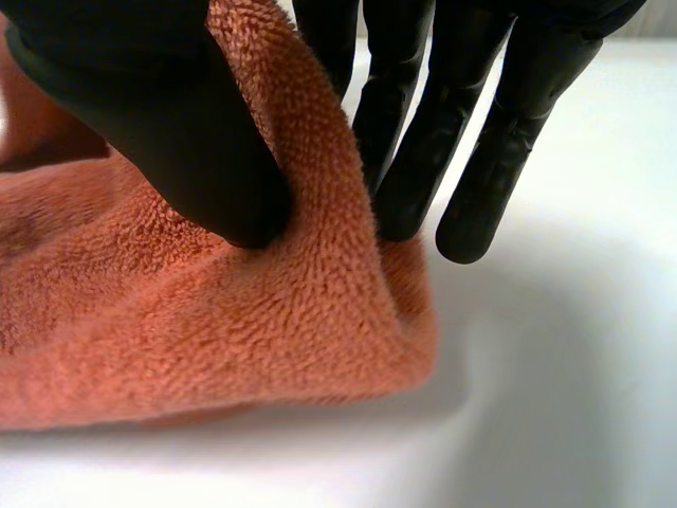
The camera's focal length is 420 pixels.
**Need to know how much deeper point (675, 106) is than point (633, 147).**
5.5 cm.

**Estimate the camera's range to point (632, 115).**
30.0 cm.

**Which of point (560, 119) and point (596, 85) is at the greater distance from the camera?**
Point (596, 85).

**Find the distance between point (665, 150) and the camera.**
24.6 cm.

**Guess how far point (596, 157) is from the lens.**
24.8 cm.

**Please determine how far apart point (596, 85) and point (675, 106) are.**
8.2 cm.

